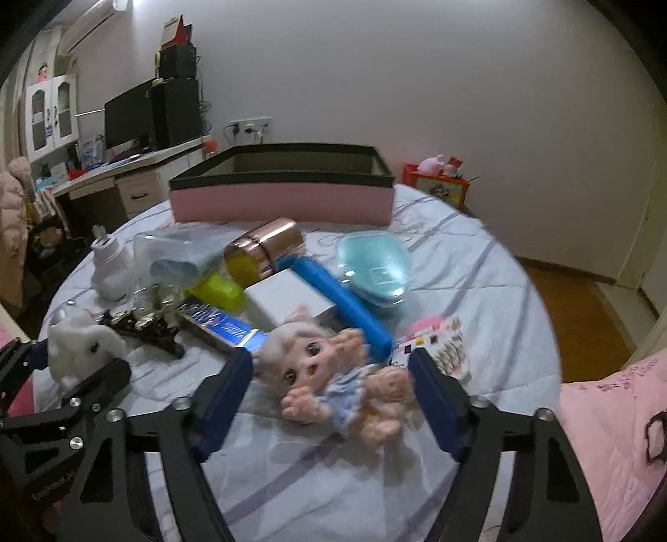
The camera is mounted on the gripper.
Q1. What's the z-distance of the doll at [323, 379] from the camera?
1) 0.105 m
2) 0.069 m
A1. 1

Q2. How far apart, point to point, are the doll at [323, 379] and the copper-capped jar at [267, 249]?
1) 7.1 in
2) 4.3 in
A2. 2

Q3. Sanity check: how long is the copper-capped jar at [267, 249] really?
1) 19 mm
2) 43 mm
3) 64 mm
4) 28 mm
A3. 3

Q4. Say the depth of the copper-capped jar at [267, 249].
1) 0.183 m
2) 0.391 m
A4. 1

